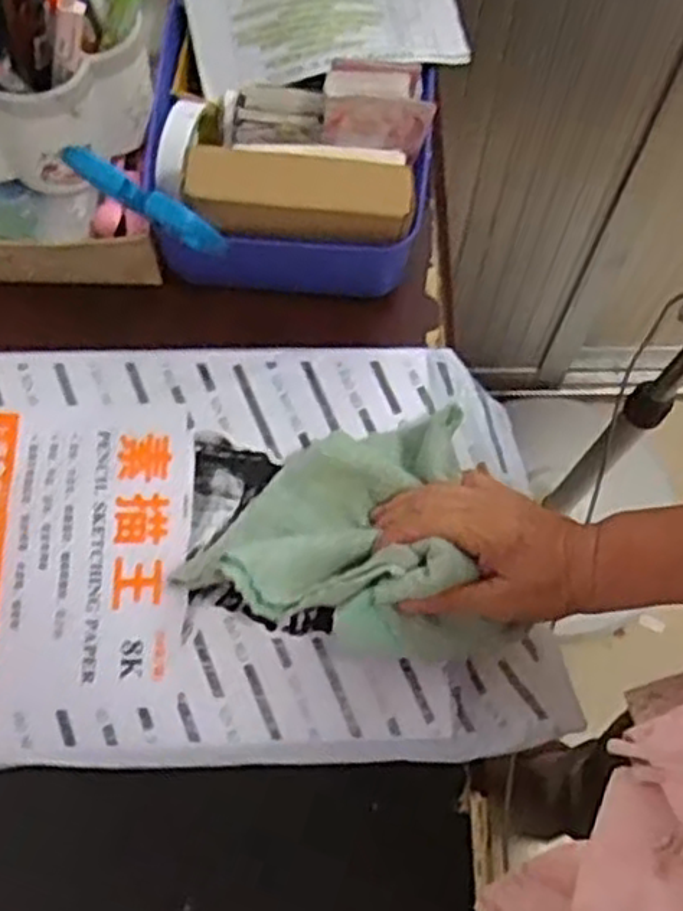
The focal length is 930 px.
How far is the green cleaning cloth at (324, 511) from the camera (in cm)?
55.9
